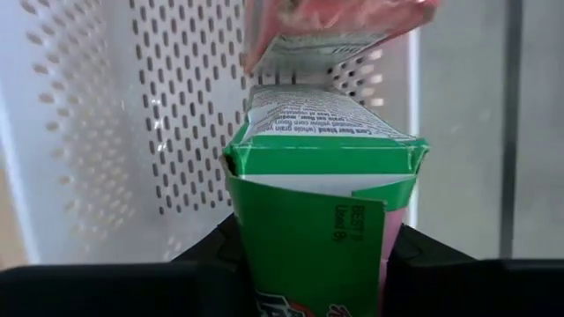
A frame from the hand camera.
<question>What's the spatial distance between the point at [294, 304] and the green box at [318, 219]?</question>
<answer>2.2 cm</answer>
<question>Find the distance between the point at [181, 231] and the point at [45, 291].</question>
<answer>16.2 cm</answer>
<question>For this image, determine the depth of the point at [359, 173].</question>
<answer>5.7 cm</answer>
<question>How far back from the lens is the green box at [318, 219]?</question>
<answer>5.3 cm</answer>
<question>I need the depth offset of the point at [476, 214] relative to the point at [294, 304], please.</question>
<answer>17.2 cm</answer>
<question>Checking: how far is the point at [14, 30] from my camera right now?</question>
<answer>9.6 cm</answer>
